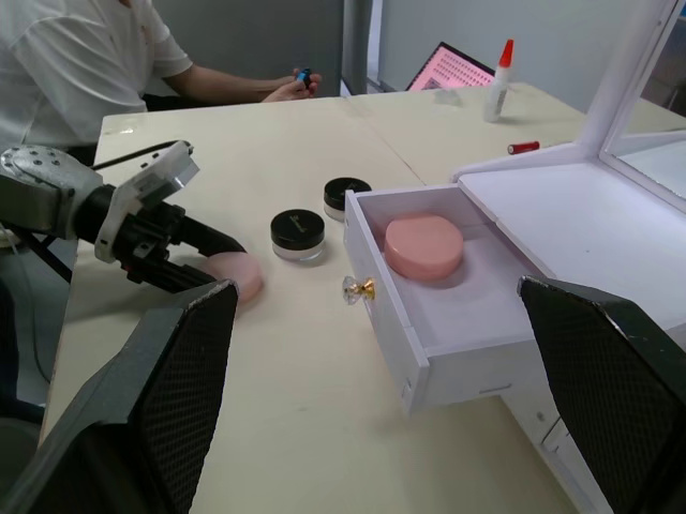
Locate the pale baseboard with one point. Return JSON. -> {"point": null}
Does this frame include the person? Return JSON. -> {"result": true}
